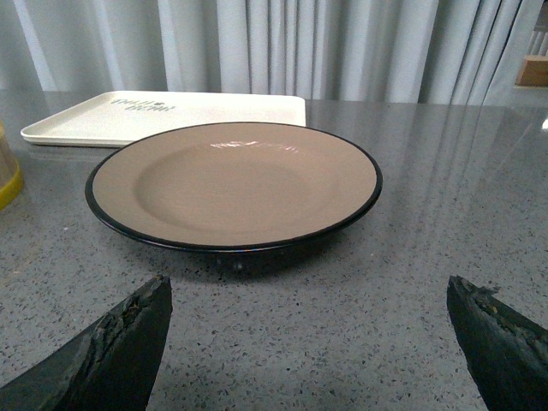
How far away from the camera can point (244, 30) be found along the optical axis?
633 millimetres

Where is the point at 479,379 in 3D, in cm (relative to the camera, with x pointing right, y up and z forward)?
(5.2, -4.3, 8.6)

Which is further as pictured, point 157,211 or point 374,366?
point 157,211

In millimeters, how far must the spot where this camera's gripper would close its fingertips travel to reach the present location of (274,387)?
92

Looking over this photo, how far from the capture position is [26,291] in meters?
0.218

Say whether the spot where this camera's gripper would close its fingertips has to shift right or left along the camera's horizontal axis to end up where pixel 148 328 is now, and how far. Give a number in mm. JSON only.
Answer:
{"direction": "left", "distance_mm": 39}

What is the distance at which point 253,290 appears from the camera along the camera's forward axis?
22.2 centimetres

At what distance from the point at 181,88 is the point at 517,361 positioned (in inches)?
28.23

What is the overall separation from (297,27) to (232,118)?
23.2cm

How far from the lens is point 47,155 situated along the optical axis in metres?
0.414

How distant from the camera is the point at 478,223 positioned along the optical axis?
298mm

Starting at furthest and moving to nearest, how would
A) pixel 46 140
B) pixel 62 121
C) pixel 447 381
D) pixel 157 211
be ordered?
1. pixel 62 121
2. pixel 46 140
3. pixel 157 211
4. pixel 447 381

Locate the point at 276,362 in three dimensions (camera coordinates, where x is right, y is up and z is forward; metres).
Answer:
(0.001, -0.080, 0.177)

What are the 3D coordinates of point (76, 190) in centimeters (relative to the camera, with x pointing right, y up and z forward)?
(-19.7, 1.9, 33.7)

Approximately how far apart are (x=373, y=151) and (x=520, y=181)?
0.543ft

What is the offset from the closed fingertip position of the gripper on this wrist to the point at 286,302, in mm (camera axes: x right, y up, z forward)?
(0, -36, 112)

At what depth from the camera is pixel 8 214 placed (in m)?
0.298

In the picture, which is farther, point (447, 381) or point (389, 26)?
point (389, 26)

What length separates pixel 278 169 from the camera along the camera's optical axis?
0.331m

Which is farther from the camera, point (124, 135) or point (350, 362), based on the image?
point (124, 135)

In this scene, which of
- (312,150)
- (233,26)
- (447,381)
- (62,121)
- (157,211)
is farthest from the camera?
(233,26)

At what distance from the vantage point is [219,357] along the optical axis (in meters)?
0.179

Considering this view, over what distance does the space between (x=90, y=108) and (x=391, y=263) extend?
0.567 m

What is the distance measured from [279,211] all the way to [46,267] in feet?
0.572

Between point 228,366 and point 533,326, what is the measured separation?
0.139m

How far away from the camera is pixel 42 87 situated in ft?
2.357

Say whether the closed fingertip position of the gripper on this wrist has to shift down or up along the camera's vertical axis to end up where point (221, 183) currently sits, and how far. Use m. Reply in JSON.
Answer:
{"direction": "up", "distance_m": 0.046}
